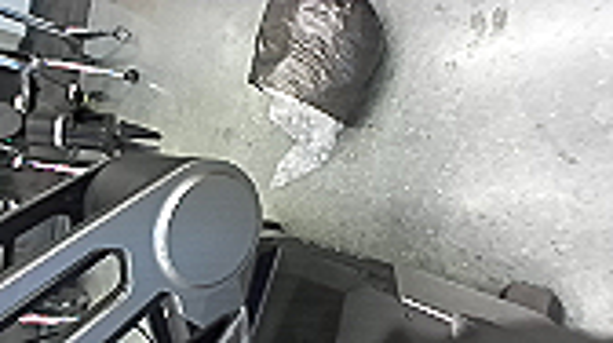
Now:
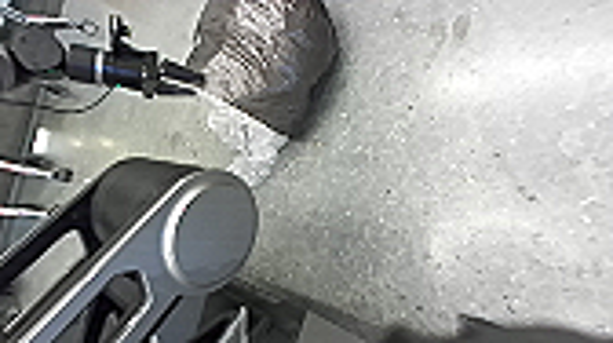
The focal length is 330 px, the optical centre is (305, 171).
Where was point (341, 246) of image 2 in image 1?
[402, 214]
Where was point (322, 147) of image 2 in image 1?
[377, 131]
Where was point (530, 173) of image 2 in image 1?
[569, 140]
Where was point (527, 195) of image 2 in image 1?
[567, 158]
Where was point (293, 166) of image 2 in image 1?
[351, 149]
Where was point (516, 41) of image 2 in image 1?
[551, 28]
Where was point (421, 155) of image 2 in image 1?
[470, 131]
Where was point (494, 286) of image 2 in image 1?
[542, 234]
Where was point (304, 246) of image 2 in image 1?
[367, 217]
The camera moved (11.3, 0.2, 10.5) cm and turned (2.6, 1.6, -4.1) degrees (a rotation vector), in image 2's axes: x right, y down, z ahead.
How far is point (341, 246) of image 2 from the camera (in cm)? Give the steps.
Match in image 1: (402, 214)
Lens distortion: small
Corrected for the turn = (402, 214) rotated by (-2.6, -1.6, 4.1) degrees = (389, 235)
Shift in x = 389 − 341 = 48 px
Pixels from centre = 389 − 305 = 84 px
Depth = (focal length × move right − pixels from centre × move ahead) / shift = (330 × 11.3 − 84 × 10.5) / 48 = (3729 − 882) / 48 = 2847 / 48 = 59.3 cm
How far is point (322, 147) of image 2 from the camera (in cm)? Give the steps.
Match in image 1: (377, 131)
Lens distortion: small
Corrected for the turn = (377, 131) rotated by (-2.6, -1.6, 4.1) degrees = (369, 151)
Shift in x = 369 − 322 = 47 px
Pixels from centre = 369 − 305 = 64 px
Depth = (focal length × move right − pixels from centre × move ahead) / shift = (330 × 11.3 − 64 × 10.5) / 47 = (3729 − 672) / 47 = 3057 / 47 = 65.0 cm
